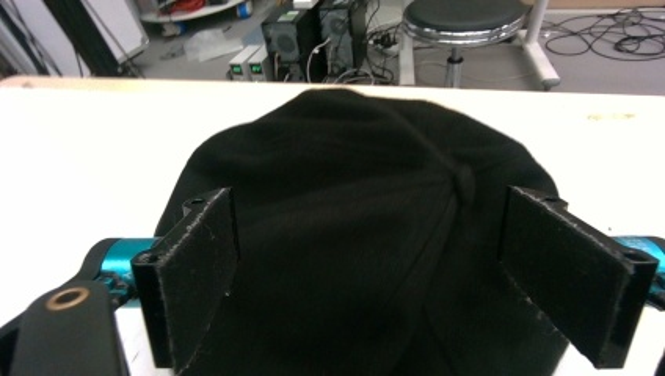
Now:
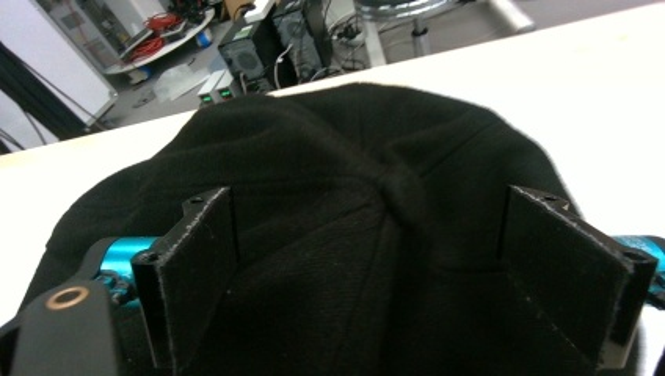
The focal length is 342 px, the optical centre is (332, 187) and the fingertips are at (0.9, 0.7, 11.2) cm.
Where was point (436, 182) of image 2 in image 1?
[474, 184]
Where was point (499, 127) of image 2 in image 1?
[526, 159]
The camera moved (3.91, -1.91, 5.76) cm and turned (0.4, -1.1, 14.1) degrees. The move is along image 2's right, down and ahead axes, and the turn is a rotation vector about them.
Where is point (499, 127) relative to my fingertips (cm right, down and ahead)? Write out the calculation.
Match in image 1: (526, 159)
Lens distortion: small, but the parallax is too slight for a reliable depth
Depth by eye ≈ 13.9 cm
Right of the camera = (x − centre x) × depth / focal length = (499 − 332) × 13.9 / 342 = 6.8 cm
Down from the camera = (y − centre y) × depth / focal length = (127 − 187) × 13.9 / 342 = -2.4 cm
Offset = (right, down, depth) − fingertips = (6.8, -2.4, 13.9) − (0.9, 0.7, 11.2) = (5.9, -3.1, 2.7) cm
Between the fingers? no
